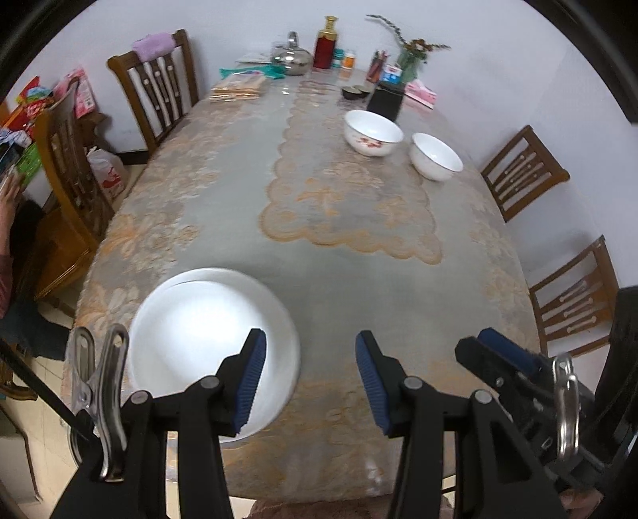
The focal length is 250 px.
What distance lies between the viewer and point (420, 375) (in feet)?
0.891

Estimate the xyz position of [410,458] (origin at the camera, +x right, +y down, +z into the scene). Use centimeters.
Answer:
(2.6, 4.7, 4.5)

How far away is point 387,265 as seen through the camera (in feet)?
1.110

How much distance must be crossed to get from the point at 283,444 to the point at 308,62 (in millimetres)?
1005

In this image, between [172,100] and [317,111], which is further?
[172,100]

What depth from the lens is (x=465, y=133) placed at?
0.999 meters

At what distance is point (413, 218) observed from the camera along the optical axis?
394 mm

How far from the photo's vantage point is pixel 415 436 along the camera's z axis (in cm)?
5.2

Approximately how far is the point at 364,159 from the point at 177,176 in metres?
0.358

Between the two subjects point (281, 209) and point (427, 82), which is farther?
point (427, 82)

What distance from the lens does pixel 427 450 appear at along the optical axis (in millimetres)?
46

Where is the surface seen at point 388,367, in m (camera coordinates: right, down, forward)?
(0.031, 0.037, 0.086)

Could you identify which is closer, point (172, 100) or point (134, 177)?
point (172, 100)

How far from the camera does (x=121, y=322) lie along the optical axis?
0.786 feet

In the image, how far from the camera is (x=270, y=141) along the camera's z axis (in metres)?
0.431

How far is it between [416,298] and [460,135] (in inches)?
50.27

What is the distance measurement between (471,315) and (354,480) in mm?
296
